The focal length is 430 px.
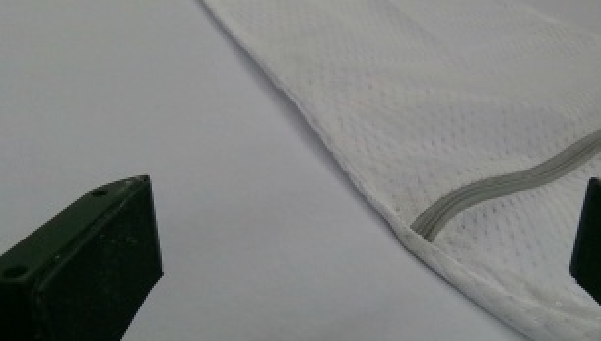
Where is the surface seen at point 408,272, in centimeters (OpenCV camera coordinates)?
(4.4, 4.2, 17.0)

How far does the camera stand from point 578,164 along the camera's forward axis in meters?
0.237

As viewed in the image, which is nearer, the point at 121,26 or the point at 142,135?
the point at 142,135

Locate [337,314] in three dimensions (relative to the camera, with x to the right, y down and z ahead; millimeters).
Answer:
(14, 52, 152)

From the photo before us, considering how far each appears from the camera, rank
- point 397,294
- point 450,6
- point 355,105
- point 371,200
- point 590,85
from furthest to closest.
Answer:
point 450,6 > point 590,85 > point 355,105 > point 371,200 > point 397,294

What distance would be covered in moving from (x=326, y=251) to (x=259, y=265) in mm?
28

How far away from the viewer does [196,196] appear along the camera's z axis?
0.596 feet

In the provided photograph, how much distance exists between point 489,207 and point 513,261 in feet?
0.096

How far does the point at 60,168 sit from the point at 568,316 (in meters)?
0.213

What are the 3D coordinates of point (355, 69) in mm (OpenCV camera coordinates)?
(35, -63, 271)

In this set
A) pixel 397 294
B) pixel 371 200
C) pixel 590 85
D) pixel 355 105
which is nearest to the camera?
pixel 397 294

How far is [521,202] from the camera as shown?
206 millimetres

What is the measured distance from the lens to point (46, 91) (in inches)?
8.42

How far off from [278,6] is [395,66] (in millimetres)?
98

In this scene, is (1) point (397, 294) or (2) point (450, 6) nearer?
(1) point (397, 294)

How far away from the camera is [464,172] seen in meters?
0.214

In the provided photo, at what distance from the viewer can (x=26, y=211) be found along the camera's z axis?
0.164m

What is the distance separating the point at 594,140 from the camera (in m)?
0.258

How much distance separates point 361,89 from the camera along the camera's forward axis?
0.255 metres

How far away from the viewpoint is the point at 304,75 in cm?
25.7

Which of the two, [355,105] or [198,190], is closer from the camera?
[198,190]

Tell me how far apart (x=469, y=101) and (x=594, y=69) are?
0.492 ft

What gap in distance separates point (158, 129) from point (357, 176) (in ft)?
0.320
